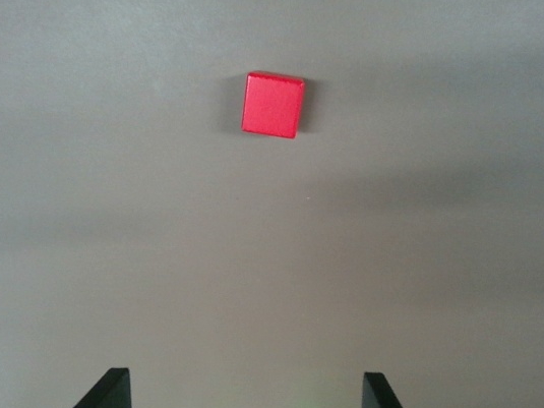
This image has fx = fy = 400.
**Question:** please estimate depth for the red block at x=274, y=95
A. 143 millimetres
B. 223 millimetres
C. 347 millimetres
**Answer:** C

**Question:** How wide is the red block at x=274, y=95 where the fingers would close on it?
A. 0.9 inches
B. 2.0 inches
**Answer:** B

